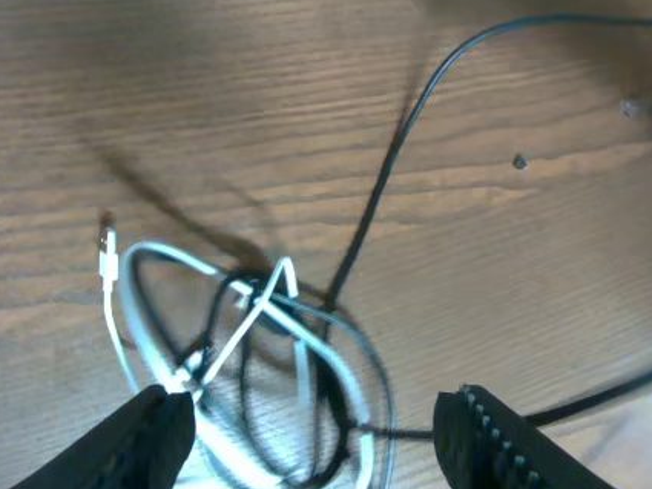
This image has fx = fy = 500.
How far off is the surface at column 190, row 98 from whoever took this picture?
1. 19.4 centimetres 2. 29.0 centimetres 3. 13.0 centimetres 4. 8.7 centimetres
2
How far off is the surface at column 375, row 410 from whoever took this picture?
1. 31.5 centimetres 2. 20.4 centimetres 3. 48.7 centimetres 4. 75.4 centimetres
1
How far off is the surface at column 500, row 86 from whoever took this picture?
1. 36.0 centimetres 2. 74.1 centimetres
1
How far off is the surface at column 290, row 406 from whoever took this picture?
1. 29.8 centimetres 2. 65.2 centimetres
1
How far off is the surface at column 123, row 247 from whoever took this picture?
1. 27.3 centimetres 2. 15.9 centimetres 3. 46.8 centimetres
1
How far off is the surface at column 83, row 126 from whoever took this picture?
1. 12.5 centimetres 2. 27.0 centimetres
2
